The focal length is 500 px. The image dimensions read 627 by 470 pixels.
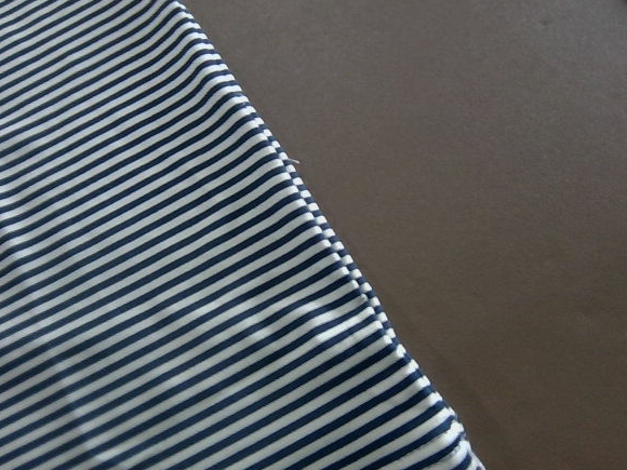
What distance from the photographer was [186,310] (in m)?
0.206

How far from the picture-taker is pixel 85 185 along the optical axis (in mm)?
231

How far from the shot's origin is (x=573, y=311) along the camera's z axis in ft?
0.608

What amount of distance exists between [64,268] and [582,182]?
0.221 m

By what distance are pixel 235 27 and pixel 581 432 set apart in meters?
0.220

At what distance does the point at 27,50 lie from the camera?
0.256 m

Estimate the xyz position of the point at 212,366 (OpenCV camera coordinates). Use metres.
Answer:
(-0.040, 0.052, 0.198)

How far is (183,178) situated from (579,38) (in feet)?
0.591

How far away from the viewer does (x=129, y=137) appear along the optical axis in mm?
231

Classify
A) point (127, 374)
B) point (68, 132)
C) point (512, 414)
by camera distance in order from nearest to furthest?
point (512, 414)
point (127, 374)
point (68, 132)

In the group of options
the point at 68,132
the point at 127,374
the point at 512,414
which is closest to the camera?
the point at 512,414

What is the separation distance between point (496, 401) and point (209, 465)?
0.109 meters

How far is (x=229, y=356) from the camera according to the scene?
0.648ft

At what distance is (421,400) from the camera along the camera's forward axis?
0.593 ft

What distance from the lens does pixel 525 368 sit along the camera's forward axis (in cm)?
18.3

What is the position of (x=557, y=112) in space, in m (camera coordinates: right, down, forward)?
(0.100, -0.050, 0.203)

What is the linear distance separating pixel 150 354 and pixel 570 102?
0.201 m

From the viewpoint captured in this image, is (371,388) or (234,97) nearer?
(371,388)

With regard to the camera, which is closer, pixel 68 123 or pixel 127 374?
pixel 127 374

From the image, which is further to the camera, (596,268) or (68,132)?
(68,132)

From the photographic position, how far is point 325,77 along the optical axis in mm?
220

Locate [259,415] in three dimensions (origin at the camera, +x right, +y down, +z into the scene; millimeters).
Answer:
(-20, 68, 189)

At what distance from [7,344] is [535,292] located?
22.0 cm
